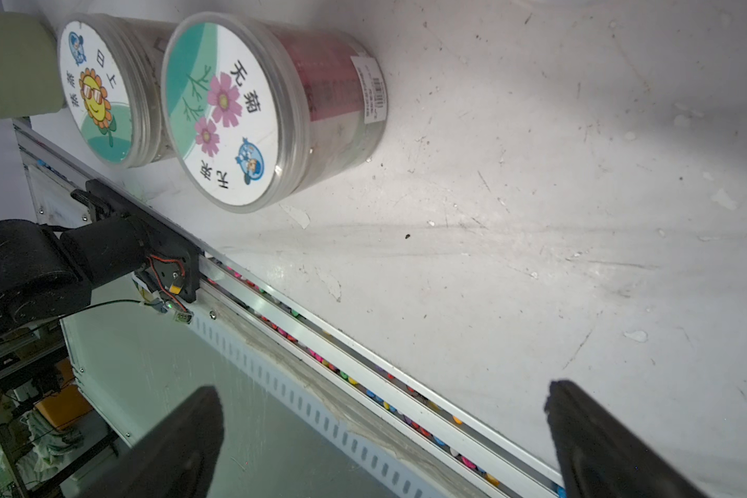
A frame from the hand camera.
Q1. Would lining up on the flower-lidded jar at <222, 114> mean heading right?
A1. no

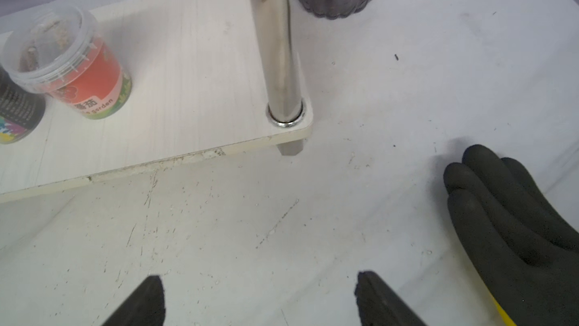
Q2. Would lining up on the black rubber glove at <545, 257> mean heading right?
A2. yes

